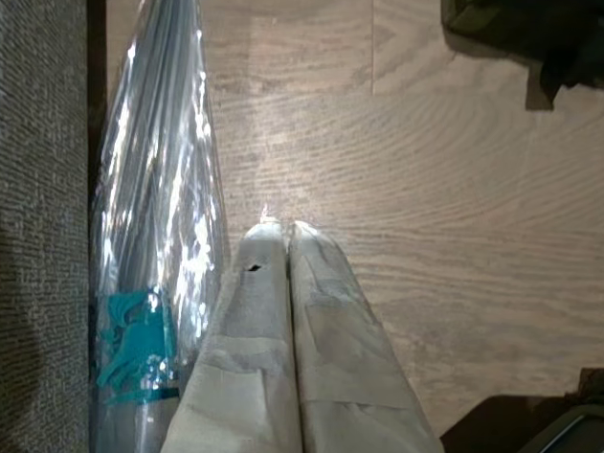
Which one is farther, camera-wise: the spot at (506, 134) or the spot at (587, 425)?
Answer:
the spot at (506, 134)
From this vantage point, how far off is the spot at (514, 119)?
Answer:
25.1 inches
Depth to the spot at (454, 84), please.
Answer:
25.0 inches
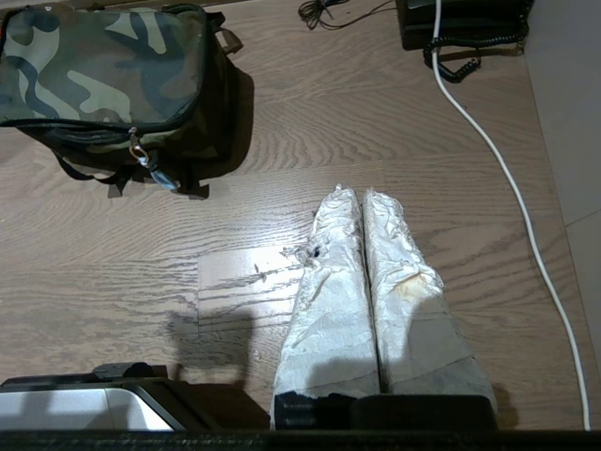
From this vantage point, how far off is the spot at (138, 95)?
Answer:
22.7 inches
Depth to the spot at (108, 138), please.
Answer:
23.2 inches
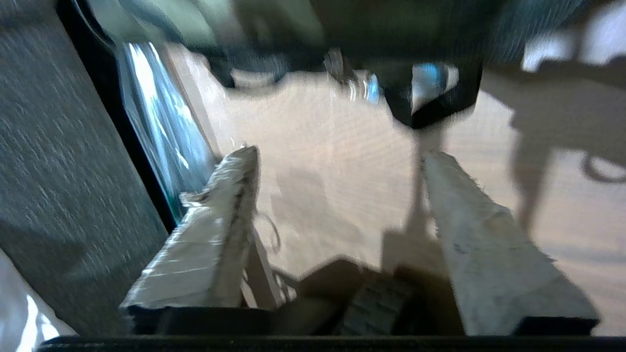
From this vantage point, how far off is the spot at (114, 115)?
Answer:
21.7 inches
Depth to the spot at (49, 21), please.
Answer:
18.2 inches
